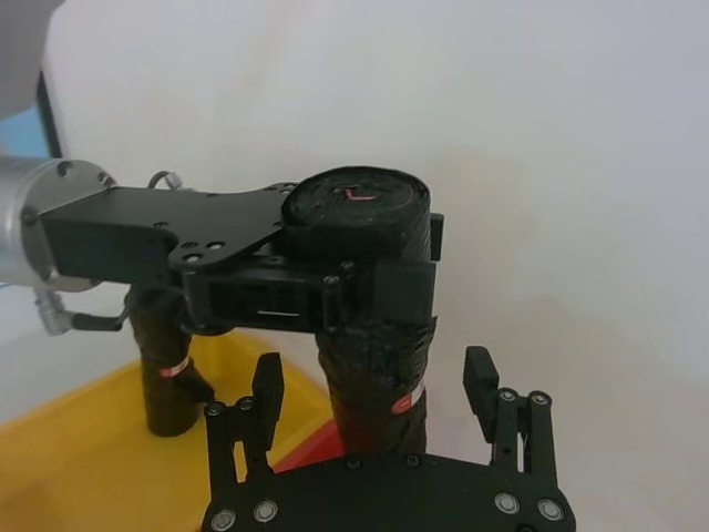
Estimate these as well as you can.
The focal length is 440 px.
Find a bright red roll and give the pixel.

Can't see any bright red roll

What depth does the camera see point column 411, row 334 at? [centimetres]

14.8

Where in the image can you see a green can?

Not in this picture

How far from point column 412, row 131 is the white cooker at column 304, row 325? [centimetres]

No white cooker visible

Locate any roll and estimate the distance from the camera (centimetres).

column 371, row 355, 15.4 cm

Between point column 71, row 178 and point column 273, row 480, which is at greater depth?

point column 71, row 178

